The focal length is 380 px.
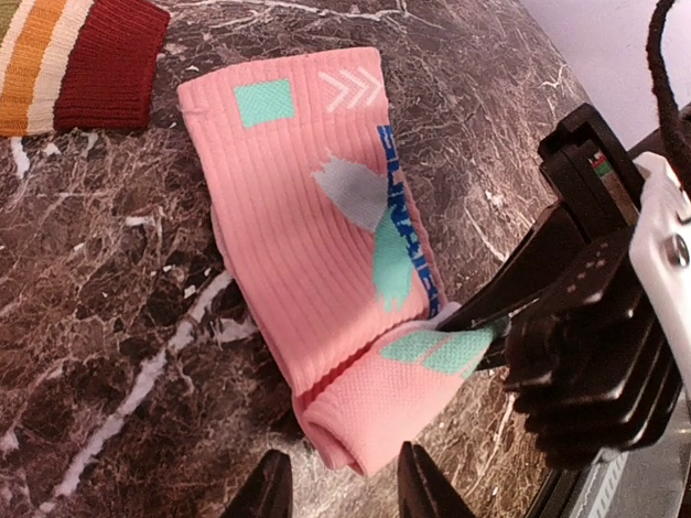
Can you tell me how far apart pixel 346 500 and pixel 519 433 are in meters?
0.12

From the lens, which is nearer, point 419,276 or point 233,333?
point 233,333

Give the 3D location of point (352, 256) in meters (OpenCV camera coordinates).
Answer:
(0.003, -0.001, 0.147)

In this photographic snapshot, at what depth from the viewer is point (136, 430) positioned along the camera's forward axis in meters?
0.11

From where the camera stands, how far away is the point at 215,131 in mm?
126

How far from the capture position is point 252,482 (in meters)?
0.07

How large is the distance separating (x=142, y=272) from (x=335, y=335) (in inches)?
2.88

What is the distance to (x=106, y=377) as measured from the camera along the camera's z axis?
106 millimetres

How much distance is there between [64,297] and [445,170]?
20.8cm

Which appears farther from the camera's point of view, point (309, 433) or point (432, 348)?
point (432, 348)

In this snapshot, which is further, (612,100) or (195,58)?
(612,100)

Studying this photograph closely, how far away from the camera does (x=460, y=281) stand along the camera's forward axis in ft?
0.66

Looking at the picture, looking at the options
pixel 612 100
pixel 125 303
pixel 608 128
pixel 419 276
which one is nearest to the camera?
pixel 608 128

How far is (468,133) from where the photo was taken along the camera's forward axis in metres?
0.25

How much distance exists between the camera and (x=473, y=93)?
0.897 ft

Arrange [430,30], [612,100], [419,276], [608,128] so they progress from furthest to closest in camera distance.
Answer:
[612,100] > [430,30] > [419,276] > [608,128]

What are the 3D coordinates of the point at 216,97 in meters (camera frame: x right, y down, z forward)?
(-0.047, -0.060, 0.125)

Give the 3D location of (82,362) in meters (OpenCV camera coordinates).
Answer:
(-0.089, 0.035, 0.103)

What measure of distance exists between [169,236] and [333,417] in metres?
0.09

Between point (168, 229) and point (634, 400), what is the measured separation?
14.5cm

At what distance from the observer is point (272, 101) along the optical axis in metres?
0.14

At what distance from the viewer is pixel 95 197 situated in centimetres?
11.9

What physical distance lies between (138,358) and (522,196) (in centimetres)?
26.8
